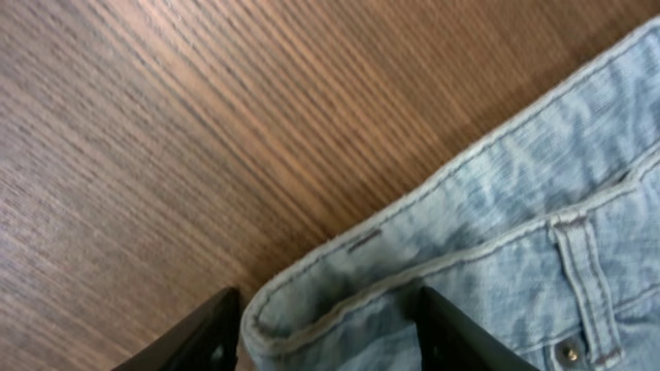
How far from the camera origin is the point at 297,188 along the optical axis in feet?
0.320

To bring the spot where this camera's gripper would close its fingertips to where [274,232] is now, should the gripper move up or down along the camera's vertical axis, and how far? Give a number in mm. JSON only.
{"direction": "up", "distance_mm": 20}

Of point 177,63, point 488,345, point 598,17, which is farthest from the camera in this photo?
point 598,17

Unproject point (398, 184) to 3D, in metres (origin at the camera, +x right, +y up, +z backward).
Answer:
(0.021, 0.001, -0.103)

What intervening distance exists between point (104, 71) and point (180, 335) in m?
0.068

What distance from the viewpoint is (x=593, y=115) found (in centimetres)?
10.8

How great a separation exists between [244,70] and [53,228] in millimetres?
65

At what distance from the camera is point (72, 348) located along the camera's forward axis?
91 mm

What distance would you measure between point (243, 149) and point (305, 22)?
0.039 metres

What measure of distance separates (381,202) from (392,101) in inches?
1.20

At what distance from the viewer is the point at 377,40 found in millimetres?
97

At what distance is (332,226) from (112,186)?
61 mm

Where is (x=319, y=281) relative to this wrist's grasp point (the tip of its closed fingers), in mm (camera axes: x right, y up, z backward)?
(-2, 6, -2)

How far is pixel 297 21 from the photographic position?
9.2cm

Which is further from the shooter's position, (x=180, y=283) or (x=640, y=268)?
(x=640, y=268)

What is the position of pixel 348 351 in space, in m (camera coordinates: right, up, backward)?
(0.005, -0.049, -0.098)

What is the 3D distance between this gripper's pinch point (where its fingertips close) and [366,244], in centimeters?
2.1

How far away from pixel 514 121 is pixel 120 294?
127mm

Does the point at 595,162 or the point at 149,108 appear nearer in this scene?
the point at 149,108

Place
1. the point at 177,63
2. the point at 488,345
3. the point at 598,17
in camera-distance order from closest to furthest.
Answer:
the point at 488,345 → the point at 177,63 → the point at 598,17

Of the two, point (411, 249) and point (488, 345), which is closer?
point (488, 345)

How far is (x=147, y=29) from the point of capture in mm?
85

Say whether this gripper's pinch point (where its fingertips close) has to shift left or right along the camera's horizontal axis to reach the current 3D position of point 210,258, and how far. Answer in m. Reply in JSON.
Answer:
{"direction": "left", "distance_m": 0.033}

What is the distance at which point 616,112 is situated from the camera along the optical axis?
4.30 inches

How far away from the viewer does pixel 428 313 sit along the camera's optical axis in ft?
0.277

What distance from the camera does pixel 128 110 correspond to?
0.087m

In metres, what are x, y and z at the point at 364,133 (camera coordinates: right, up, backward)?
(0.010, 0.016, -0.099)
